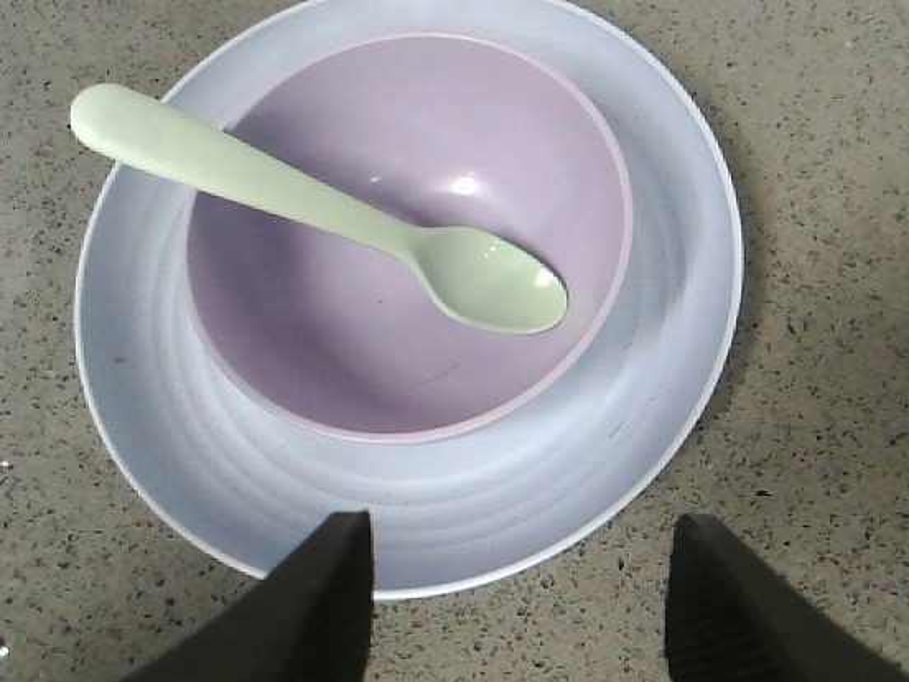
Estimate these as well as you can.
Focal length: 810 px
<question>Side offset from my fingertips to the plate at column 470, row 509 in inches?</question>
<answer>0.7 inches left</answer>
<question>how far in front of the tool tip is the plate at column 470, row 509, along the approach
A) 4.4 inches
B) 16.8 inches
C) 8.6 inches</question>
<answer>A) 4.4 inches</answer>
<question>Want to know: the scoop at column 488, row 284 or the bowl at column 440, row 127, nearer the gripper tips?
A) the bowl
B) the scoop</question>
<answer>B) the scoop</answer>
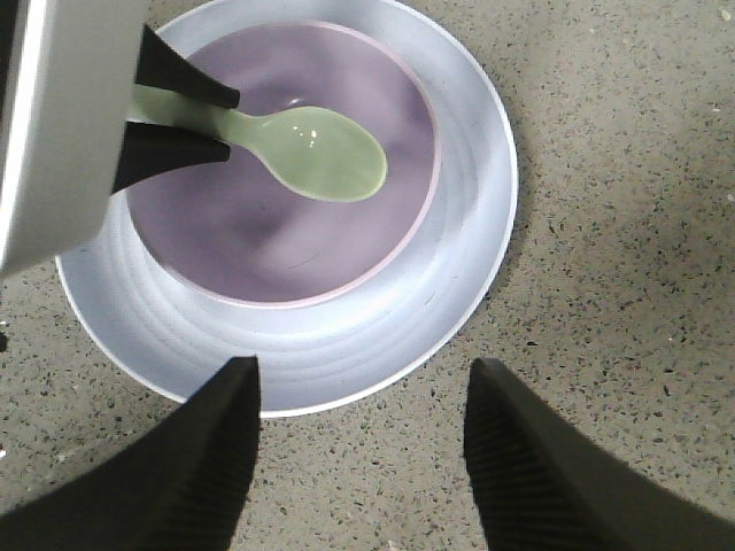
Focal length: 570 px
<question>Side offset from my fingertips to the scoop at column 317, row 152 in inches?</question>
<answer>0.7 inches left</answer>
<question>how far in front of the tool tip is the scoop at column 317, row 152, along the approach
A) 19.3 inches
B) 9.3 inches
C) 2.2 inches
D) 4.5 inches</question>
<answer>D) 4.5 inches</answer>
